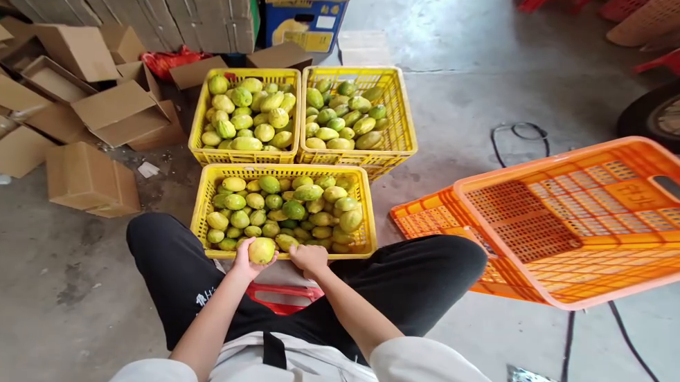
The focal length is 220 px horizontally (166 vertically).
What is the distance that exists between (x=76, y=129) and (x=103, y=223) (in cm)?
56.3

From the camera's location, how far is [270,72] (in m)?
0.831

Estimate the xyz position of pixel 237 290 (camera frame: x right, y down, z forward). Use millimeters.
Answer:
(-175, 241, 333)

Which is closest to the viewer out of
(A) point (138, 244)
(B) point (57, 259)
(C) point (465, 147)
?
(A) point (138, 244)

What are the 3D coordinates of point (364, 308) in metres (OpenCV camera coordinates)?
(0.038, 0.245, 0.352)

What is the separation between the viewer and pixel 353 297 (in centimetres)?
37.1

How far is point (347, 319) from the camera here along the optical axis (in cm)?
33.7

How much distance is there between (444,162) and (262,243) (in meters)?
0.973

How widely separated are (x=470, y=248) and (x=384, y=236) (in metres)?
0.472

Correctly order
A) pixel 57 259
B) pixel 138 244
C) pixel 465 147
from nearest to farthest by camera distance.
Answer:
pixel 138 244 → pixel 57 259 → pixel 465 147

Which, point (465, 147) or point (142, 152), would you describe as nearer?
point (142, 152)

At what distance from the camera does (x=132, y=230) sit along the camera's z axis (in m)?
0.288

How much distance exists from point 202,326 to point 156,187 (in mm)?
789

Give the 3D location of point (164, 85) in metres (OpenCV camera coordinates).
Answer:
(-0.847, -0.713, 0.925)

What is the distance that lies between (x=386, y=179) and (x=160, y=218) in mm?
868

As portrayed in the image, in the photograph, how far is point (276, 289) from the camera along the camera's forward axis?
60.5cm

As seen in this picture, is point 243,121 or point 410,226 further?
point 410,226

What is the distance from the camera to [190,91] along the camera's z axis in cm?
90.6

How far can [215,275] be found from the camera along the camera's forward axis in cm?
34.6

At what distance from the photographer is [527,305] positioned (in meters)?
0.977

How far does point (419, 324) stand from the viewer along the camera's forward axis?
38.3 centimetres

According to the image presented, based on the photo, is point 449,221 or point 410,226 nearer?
point 449,221

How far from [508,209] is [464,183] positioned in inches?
21.74
